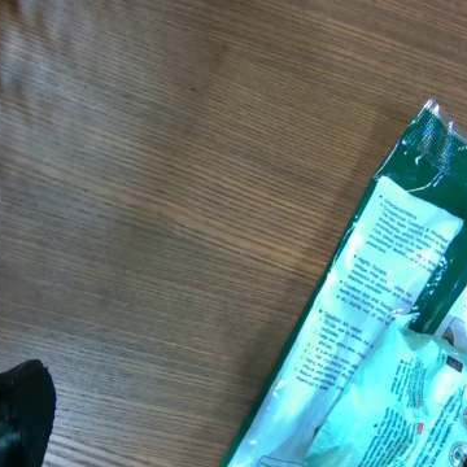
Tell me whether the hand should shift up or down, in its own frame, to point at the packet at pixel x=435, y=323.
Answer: down
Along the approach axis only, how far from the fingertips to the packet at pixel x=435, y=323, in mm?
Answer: 115
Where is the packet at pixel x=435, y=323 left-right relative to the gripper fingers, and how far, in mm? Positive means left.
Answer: -79
